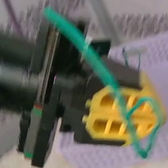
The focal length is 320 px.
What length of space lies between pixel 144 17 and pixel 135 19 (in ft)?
0.122

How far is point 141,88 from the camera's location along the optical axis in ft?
0.713

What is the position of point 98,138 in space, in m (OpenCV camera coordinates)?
(0.010, 0.038, 0.225)

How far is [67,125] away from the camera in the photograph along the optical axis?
226 millimetres

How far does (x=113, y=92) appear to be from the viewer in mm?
210

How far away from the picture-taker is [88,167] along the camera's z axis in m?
0.577

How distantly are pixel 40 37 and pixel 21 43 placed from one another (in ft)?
0.101

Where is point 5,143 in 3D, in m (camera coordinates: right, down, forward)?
(-0.192, 0.148, 0.843)

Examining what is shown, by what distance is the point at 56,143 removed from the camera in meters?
0.721

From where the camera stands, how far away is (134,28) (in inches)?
35.49

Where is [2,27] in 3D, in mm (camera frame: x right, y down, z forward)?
(-187, -132, 798)

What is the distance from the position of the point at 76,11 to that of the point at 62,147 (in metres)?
0.460

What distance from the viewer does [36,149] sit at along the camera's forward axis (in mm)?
224

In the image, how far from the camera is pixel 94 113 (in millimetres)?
217

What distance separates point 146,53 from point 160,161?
1.043 ft

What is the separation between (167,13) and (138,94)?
61.3 centimetres

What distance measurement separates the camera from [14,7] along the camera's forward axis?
2.652 ft

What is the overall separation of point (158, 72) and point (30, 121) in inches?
23.43
